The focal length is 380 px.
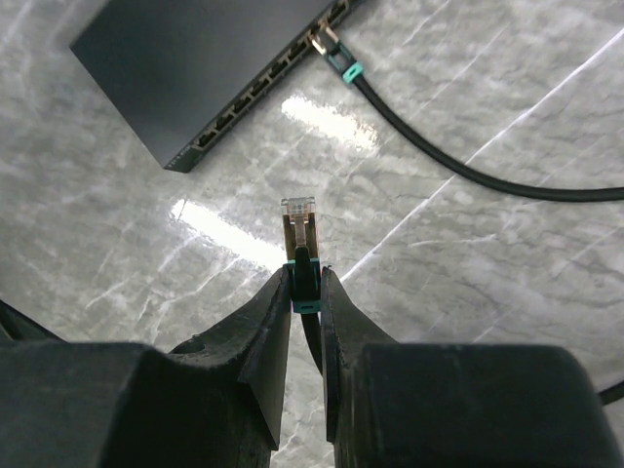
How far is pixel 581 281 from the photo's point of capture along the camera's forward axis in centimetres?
20.0

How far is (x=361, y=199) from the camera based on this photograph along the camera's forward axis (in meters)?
0.222

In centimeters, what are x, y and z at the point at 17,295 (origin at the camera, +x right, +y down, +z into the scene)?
(-22.2, 4.7, 27.8)

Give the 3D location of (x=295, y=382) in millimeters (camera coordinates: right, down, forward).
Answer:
(-15, 93, 235)

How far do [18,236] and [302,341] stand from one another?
0.729 ft

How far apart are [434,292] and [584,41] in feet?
0.497

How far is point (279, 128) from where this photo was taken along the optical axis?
231 mm

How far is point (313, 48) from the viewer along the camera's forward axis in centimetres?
22.1

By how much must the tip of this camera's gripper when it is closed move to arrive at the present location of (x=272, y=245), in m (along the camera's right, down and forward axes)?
(-0.023, -0.010, 0.086)

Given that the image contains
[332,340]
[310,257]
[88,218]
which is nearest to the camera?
[332,340]

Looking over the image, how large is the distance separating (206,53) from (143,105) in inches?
1.89

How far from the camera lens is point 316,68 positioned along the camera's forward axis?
225 mm

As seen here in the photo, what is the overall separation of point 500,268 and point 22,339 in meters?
0.328

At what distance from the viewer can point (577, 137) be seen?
19.7cm

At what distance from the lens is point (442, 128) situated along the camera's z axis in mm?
211

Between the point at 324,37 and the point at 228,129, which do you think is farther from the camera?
the point at 228,129

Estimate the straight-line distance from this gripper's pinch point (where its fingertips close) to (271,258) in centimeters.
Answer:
8.9

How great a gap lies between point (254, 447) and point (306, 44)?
203 millimetres

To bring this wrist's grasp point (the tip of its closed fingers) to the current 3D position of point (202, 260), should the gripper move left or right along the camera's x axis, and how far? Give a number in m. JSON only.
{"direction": "left", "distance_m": 0.070}

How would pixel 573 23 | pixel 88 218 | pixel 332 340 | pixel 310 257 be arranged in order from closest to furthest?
pixel 332 340 < pixel 310 257 < pixel 573 23 < pixel 88 218

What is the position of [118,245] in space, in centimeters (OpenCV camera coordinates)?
(-13.6, 0.9, 25.8)

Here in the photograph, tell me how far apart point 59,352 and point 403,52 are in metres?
0.223

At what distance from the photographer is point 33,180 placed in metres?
0.271

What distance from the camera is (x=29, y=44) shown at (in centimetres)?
26.6

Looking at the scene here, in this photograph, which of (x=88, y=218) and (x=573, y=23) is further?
(x=88, y=218)

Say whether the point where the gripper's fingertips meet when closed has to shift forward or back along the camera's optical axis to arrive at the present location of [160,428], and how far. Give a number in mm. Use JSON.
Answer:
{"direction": "back", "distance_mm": 111}

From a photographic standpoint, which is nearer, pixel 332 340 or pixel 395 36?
pixel 332 340
